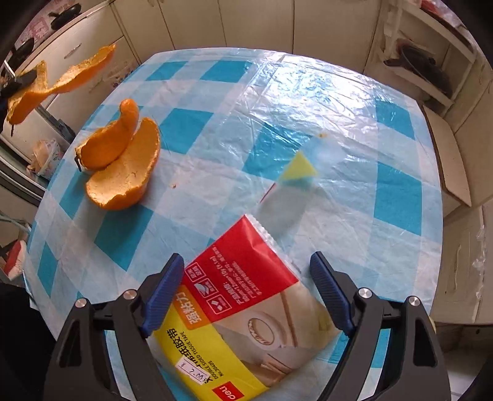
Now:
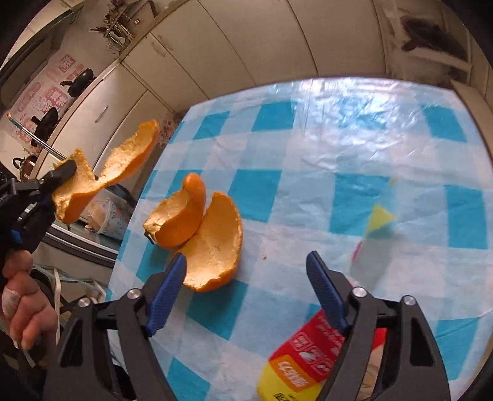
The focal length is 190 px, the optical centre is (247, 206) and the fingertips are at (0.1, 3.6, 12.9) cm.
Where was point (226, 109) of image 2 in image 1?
[184, 59]
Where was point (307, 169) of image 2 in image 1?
[237, 116]
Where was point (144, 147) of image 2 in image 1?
[96, 63]
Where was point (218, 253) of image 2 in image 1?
[133, 179]
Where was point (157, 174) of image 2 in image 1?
[103, 108]
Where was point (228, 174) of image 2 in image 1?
[164, 111]
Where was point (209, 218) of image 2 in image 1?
[134, 143]
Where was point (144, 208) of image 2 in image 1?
[82, 138]
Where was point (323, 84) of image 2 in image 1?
[283, 56]
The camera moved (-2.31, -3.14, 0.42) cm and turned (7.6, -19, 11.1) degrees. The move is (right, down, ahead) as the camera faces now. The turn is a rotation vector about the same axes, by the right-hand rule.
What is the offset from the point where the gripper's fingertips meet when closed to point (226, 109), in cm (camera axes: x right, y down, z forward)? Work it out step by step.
In image 1: (184, 59)
Lens distortion: too large to triangulate
Depth by eye: about 27.9 cm
Right of the camera: about -3.4 cm
Down from the camera: about -15.7 cm
Offset = (right, down, depth) - fingertips = (-3.4, -15.7, 27.9) - (0.1, 3.6, 12.9) = (-3.5, -19.3, 15.0) cm
Between the fingers? no
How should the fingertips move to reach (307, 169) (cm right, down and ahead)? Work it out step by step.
In image 1: (237, 116)
Lens distortion: too large to triangulate
Depth by eye: about 16.8 cm
Right of the camera: about 5.6 cm
Down from the camera: about -3.4 cm
Offset = (right, down, depth) - fingertips = (5.6, -3.4, 16.8) - (0.1, 3.6, 12.9) = (5.5, -7.0, 3.9) cm
Between the fingers? no
